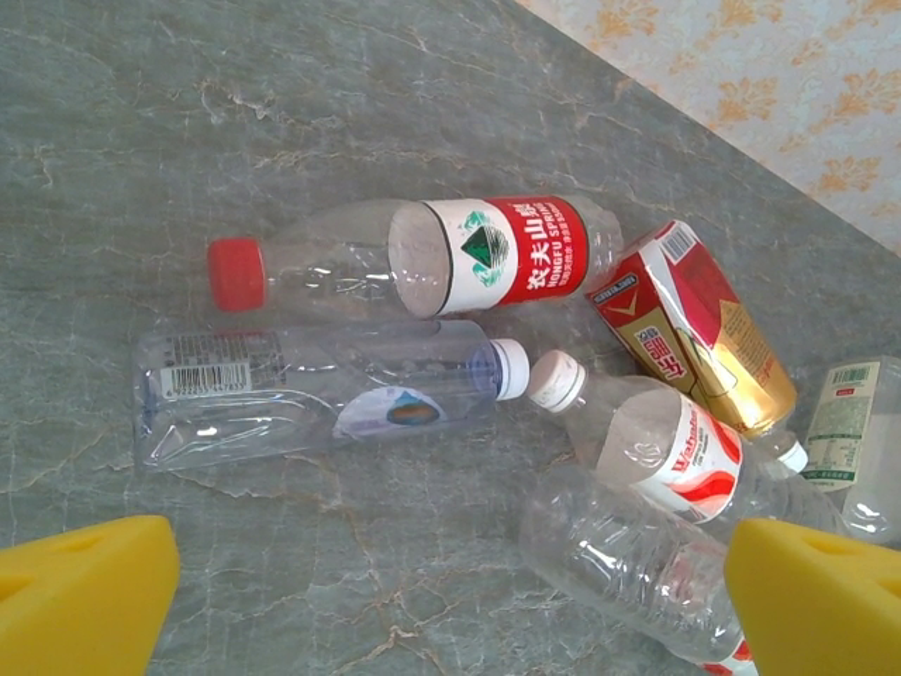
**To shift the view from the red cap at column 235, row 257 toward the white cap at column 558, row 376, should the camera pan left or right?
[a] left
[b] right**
b

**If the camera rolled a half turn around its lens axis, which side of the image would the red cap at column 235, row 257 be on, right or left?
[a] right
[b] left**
a

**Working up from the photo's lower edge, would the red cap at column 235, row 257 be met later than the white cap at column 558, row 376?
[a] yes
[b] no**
a

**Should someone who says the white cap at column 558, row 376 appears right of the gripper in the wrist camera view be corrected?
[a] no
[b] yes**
a

